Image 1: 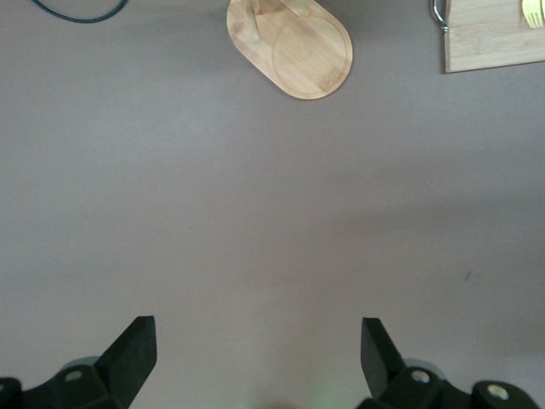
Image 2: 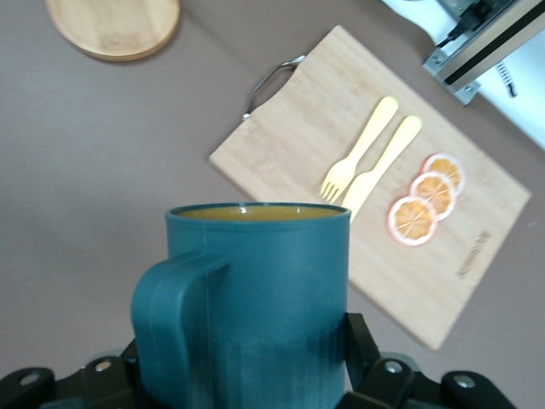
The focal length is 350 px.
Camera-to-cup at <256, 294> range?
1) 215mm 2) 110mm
2
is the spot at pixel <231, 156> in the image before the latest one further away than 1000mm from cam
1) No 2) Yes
1
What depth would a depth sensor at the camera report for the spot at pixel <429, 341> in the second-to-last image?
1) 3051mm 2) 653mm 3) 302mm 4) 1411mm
2
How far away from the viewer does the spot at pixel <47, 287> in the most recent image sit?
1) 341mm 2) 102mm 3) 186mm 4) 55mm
1
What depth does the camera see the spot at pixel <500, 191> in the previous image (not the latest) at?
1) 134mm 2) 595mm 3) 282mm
2
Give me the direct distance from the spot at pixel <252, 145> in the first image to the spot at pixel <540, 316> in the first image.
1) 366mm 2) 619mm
2
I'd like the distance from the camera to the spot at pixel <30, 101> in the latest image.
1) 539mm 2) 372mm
2
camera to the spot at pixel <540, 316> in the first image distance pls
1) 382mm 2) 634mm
2
